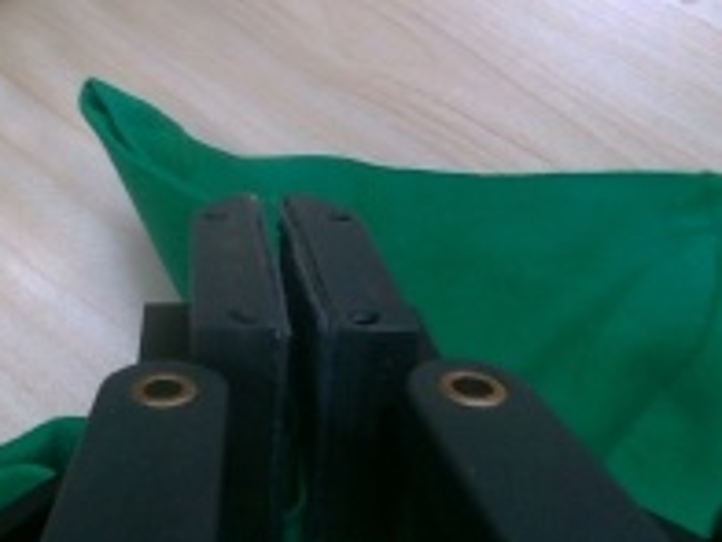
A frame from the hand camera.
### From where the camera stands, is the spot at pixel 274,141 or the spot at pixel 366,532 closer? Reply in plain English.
Looks like the spot at pixel 366,532.

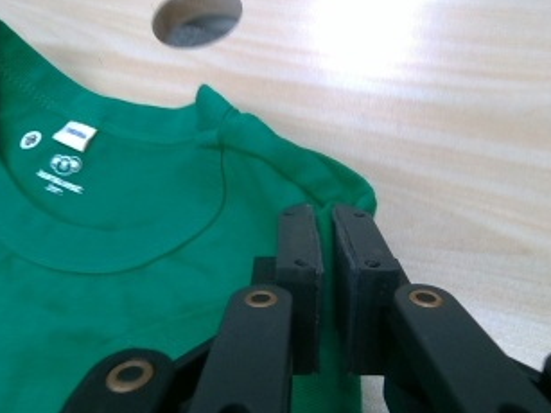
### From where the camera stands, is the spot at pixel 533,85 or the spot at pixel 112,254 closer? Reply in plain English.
Looks like the spot at pixel 112,254.

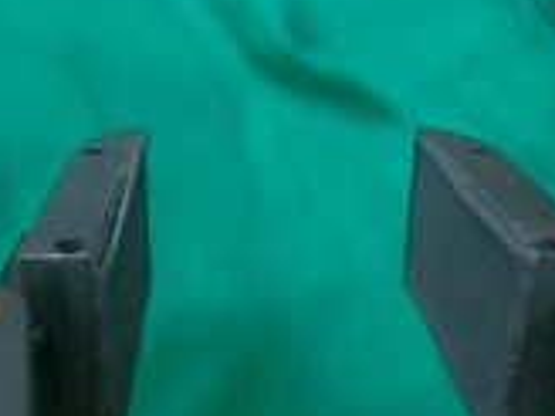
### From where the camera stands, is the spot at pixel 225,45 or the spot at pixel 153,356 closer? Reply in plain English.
Looks like the spot at pixel 153,356.

